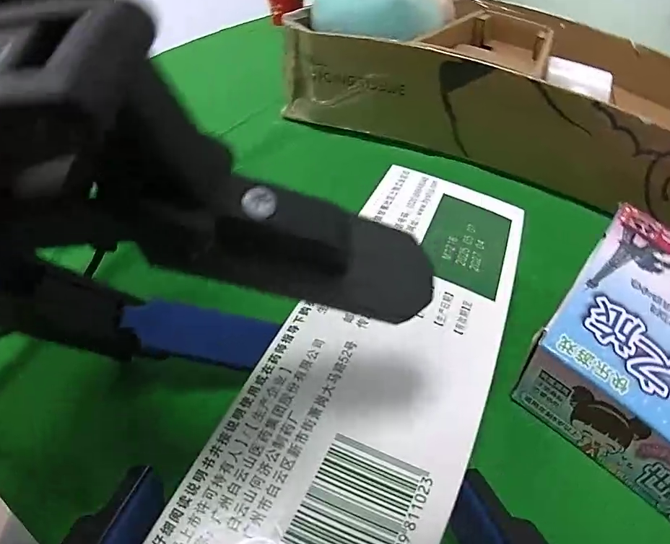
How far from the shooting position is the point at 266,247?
0.312 feet

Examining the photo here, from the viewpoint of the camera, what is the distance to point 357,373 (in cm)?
12.5

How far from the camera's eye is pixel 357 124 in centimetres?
30.9

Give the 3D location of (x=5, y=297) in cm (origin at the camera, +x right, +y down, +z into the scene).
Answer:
(-10.5, 0.4, 11.4)

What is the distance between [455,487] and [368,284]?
0.186ft

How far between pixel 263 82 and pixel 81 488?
401 mm

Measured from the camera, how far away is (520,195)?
254 mm

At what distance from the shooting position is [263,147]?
0.993 feet

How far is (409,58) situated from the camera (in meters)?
0.258

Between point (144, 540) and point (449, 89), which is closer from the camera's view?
point (144, 540)

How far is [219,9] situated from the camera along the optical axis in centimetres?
141.5

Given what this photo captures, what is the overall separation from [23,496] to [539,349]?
0.197 meters

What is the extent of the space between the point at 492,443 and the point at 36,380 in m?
0.193

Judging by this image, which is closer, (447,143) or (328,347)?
(328,347)

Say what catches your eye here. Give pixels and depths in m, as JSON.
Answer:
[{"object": "long cardboard carton", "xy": [518, 106], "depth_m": 0.242}, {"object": "teal plush ball", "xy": [380, 5], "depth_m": 0.287}]

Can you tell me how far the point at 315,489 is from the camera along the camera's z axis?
3.93 inches

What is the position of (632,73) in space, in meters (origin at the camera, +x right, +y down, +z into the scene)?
(0.368, -0.266, 0.419)

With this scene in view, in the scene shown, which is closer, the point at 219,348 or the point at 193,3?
the point at 219,348
